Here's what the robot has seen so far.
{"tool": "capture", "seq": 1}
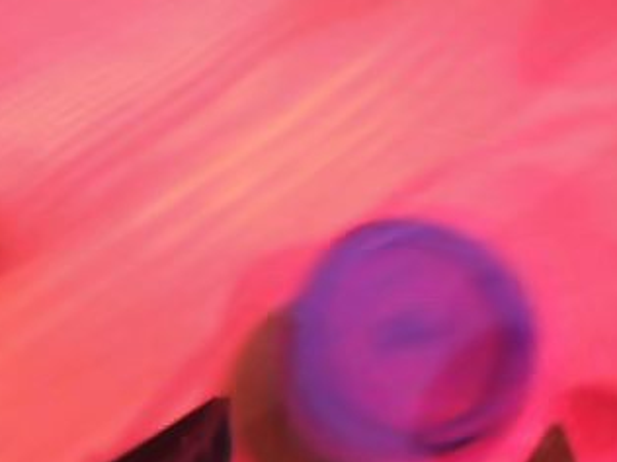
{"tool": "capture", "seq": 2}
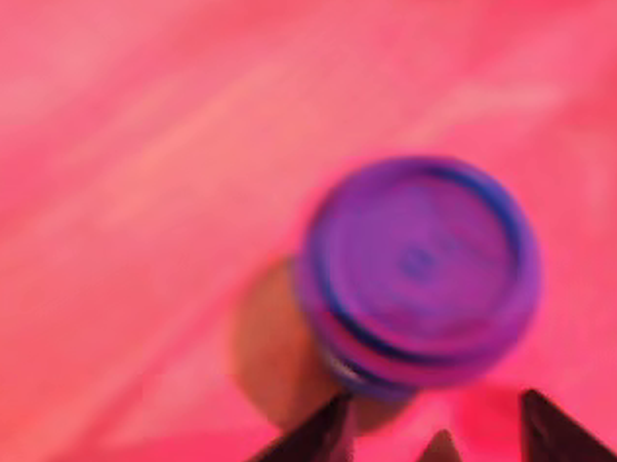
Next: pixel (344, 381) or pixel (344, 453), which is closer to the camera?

pixel (344, 453)

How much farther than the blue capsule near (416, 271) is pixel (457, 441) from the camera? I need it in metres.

0.032

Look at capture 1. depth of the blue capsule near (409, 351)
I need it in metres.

0.112

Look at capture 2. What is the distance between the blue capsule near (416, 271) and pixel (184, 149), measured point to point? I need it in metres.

0.066

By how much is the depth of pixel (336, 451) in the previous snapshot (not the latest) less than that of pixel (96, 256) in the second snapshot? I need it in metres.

0.050

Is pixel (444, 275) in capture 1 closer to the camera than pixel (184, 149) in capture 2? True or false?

true

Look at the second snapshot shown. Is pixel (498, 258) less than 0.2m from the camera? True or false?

true

